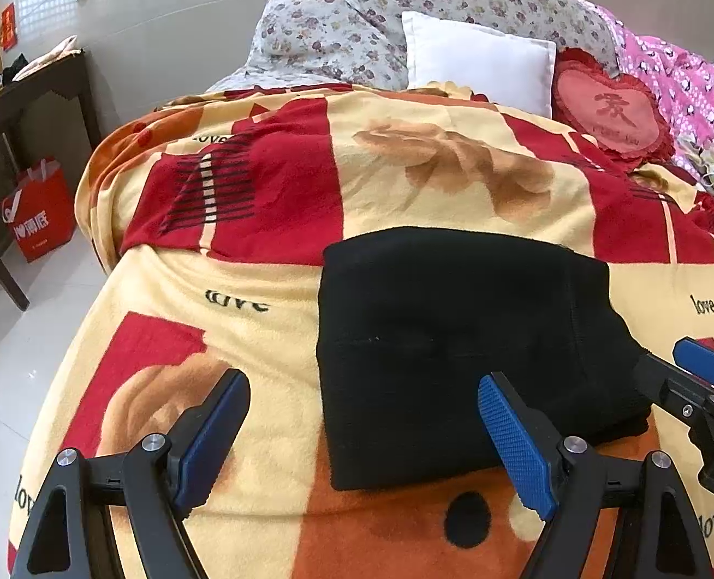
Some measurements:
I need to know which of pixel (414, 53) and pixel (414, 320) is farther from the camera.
pixel (414, 53)
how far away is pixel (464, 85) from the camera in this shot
~23.9 inches
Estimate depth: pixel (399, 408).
~5.6 inches
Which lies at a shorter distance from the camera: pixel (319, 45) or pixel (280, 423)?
pixel (280, 423)
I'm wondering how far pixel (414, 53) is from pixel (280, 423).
~31.3 inches
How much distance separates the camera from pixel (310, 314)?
~9.2 inches
